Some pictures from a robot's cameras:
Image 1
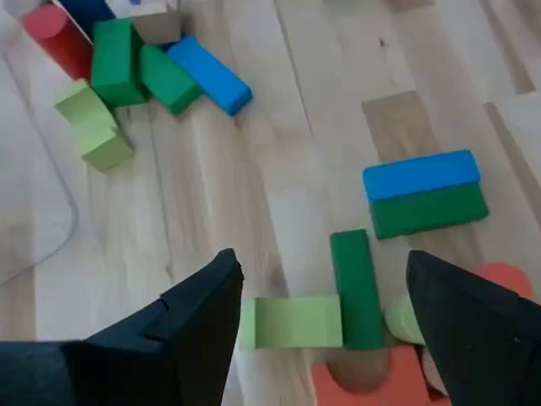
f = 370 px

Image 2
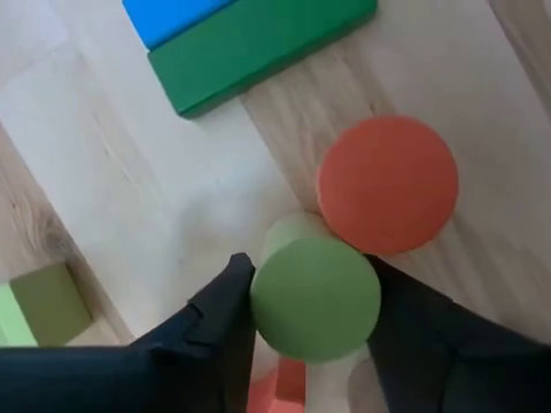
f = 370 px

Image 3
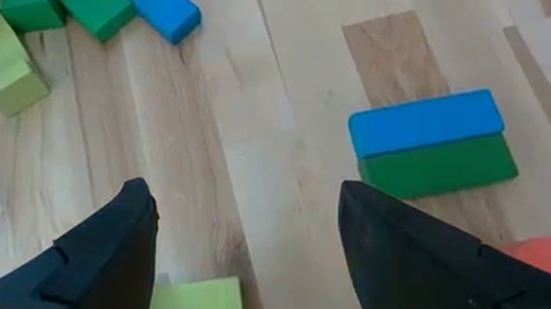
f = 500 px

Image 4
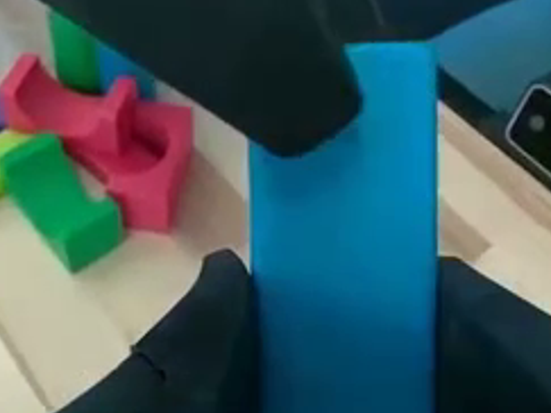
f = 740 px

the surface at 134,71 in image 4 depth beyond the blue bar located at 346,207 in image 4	27.5 cm
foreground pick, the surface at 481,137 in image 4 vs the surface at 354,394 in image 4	the surface at 354,394 in image 4
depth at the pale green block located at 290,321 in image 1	22.9 cm
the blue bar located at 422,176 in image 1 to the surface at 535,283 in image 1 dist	10.2 cm
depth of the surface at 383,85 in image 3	29.7 cm
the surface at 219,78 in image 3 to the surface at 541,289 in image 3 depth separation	22.5 cm
